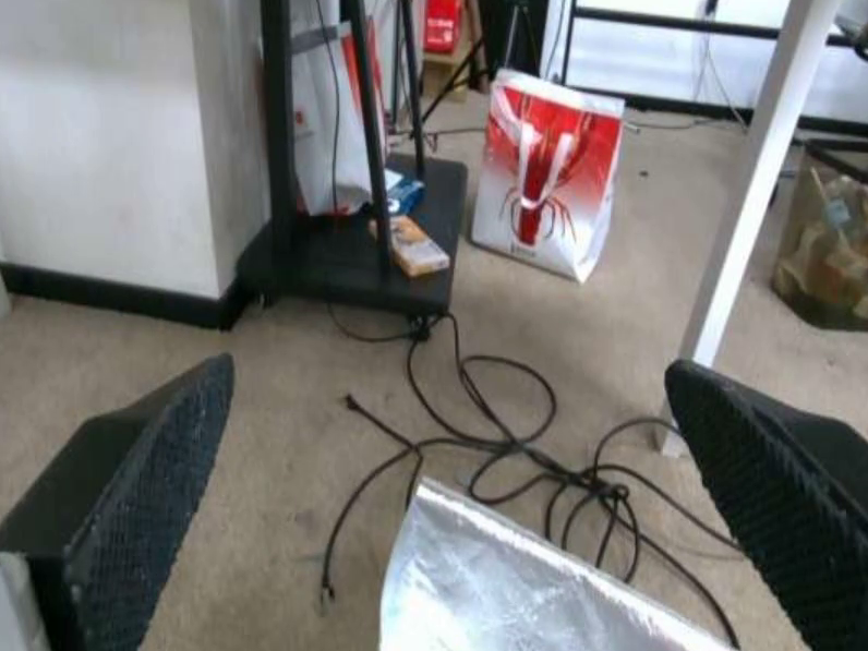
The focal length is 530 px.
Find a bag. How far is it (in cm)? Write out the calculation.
Pixel: (552, 135)
Edge pixels: (482, 168), (613, 185)
Apparent size = √((613 - 482)² + (185 - 168)²) = 132 px
Actual size ≈ 29.7 cm
Depth = focal length · actual size / apparent size = 530 · 29.7 / 132 = 119.2 cm
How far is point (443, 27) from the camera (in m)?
2.243
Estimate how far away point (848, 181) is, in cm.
109.7
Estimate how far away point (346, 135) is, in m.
1.069
